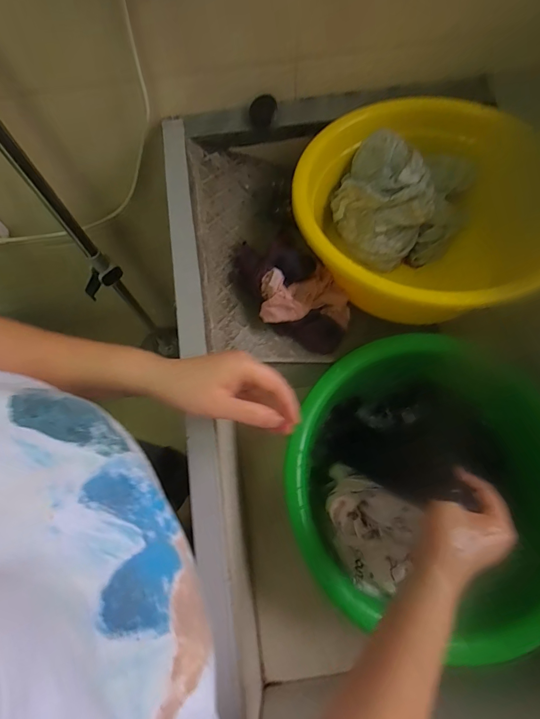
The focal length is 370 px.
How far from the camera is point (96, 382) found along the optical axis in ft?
1.038

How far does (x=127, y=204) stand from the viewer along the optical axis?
0.694 m

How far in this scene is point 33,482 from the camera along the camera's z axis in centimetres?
20.1

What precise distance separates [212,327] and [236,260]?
0.104 m

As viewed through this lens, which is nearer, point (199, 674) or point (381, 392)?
point (199, 674)

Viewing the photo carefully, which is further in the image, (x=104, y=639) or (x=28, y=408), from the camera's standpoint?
(x=28, y=408)

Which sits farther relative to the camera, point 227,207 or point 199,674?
point 227,207

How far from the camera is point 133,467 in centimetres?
26.9

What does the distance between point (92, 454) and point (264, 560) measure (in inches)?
18.63

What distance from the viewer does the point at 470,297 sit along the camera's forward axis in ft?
1.283

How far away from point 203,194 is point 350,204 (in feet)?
0.681

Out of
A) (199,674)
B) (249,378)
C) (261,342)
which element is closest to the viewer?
(199,674)

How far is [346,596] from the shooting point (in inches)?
16.87

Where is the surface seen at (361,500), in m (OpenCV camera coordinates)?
(0.104, 0.162, 0.427)

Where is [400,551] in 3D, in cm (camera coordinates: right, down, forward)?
(13.6, 20.2, 39.2)

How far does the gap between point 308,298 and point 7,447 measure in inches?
14.26

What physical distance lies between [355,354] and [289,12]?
479 mm

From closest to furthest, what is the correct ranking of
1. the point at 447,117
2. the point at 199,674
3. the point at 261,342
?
the point at 199,674 < the point at 261,342 < the point at 447,117

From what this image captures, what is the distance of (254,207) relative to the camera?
0.550 meters

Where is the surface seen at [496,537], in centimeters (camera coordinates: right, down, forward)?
(20.3, 15.9, 33.4)

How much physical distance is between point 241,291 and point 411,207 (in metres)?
0.254

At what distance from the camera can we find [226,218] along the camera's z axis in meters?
0.527

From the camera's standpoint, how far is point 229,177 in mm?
560
